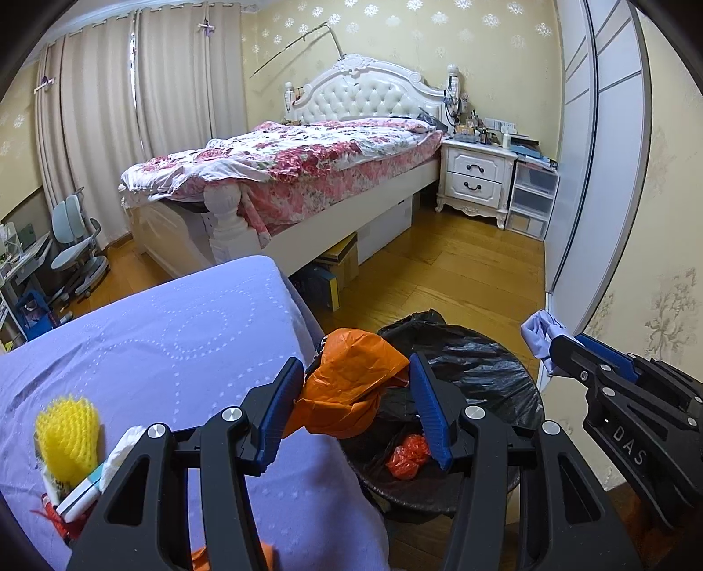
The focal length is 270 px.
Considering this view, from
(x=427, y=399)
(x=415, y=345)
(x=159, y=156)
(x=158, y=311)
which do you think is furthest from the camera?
(x=159, y=156)

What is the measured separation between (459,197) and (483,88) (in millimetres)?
996

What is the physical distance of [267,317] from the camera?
0.22 m

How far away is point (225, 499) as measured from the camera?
41 millimetres

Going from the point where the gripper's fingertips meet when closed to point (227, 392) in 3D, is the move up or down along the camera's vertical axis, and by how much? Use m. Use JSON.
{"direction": "down", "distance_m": 0.034}

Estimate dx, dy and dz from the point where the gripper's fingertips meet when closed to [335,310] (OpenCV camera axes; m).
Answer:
(-0.075, 0.029, 0.968)

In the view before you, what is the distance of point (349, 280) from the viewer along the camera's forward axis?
122.2 centimetres

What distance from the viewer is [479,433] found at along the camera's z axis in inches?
2.49

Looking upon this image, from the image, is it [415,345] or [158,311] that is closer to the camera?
[158,311]

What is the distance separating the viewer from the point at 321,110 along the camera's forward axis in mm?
2254

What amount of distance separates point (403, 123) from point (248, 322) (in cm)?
167.3

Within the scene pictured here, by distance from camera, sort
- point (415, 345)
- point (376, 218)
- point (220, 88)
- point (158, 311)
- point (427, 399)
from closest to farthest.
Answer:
point (427, 399), point (158, 311), point (415, 345), point (376, 218), point (220, 88)

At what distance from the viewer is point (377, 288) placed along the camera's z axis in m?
1.21

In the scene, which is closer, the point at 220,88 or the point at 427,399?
the point at 427,399

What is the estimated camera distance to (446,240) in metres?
1.55

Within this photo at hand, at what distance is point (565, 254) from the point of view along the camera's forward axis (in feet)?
3.16

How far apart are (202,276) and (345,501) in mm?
281

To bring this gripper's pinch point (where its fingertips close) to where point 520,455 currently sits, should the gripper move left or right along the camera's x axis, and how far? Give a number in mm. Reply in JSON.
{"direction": "right", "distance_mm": 49}

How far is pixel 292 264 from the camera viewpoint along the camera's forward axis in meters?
0.88

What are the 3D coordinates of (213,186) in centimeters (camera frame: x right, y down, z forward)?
(-31.5, -24.5, 51.3)

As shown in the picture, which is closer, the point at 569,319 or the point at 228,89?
the point at 569,319

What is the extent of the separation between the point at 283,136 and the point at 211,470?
1558 mm

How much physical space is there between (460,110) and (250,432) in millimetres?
2327

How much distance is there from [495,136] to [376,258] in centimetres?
143.0

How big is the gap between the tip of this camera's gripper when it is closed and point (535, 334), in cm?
12.0

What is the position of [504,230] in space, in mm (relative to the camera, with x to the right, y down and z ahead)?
(1069, -456, 1664)

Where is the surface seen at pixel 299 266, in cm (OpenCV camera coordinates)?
(-18.6, -9.9, 91.7)
